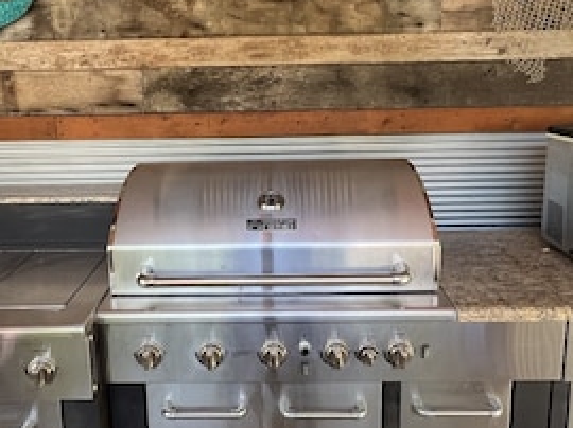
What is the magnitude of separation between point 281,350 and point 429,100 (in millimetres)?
1128

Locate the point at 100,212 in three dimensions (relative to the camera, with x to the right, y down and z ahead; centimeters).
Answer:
(-66, -1, 202)

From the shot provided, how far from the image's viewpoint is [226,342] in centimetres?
156

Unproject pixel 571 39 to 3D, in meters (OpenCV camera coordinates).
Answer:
(1.02, -0.64, 2.10)

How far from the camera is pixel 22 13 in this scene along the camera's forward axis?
78.7 inches

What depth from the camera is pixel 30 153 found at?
84.7 inches

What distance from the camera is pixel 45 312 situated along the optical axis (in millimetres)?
1520

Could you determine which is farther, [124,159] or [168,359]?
[124,159]

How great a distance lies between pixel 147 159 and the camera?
217cm

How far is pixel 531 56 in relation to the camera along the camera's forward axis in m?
2.11

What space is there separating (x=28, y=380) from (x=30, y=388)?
0.03 metres

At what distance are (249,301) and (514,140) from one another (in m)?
1.24

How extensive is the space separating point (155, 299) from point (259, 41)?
1.01 metres

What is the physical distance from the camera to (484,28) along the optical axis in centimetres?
208

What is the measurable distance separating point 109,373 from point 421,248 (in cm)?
90

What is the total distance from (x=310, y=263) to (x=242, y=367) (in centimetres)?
33

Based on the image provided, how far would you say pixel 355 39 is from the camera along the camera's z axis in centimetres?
207

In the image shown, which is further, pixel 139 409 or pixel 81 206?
pixel 81 206

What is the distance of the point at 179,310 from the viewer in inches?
60.9

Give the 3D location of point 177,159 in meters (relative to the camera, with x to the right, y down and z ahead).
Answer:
(-0.41, -0.21, 2.15)
